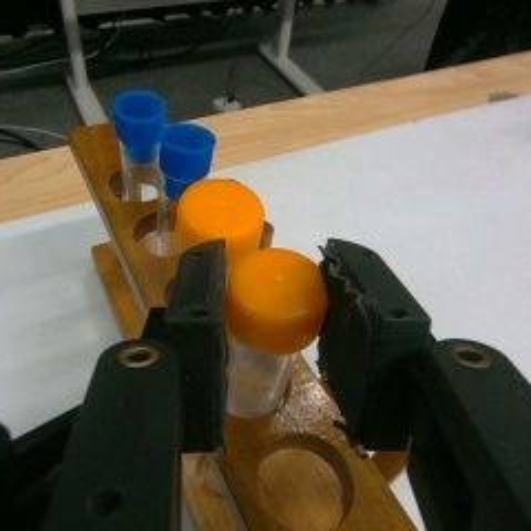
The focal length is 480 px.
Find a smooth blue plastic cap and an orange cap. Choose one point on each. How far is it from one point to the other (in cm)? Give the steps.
Smooth blue plastic cap: pixel (138, 105), depth: about 15.5 cm
Orange cap: pixel (277, 297), depth: about 9.1 cm
Offset in the image plane: about 7.0 cm
Depth offset = 15.5 - 9.1 = 6.4 cm
Straight-line distance = sqrt(offset in the image plane^2 + depth offset^2) = sqrt(7.0^2 + 6.4^2) = 9.5 cm
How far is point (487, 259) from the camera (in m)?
0.290
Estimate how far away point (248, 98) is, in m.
1.645
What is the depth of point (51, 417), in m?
0.206
